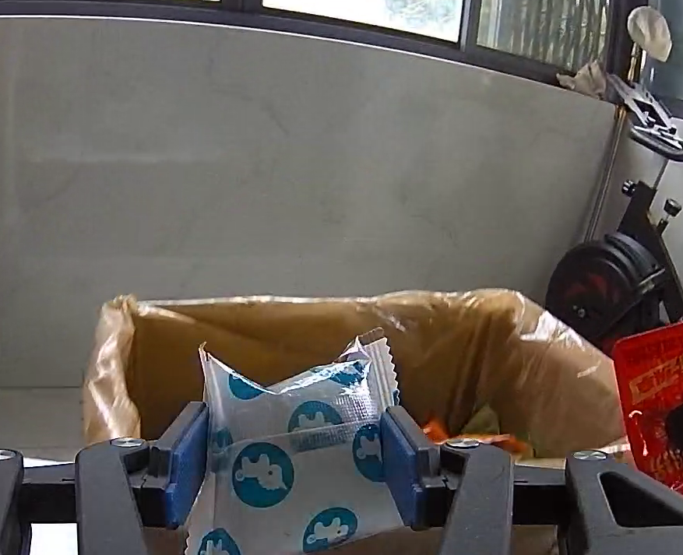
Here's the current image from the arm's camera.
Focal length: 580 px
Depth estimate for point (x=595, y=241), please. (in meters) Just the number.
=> 1.7
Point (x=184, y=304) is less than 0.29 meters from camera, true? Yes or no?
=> No
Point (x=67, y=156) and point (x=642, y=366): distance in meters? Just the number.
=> 1.4
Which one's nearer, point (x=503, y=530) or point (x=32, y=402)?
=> point (x=503, y=530)
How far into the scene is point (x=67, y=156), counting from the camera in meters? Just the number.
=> 1.3
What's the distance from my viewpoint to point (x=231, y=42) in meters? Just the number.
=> 1.4
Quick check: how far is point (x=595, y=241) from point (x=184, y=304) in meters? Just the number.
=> 1.7
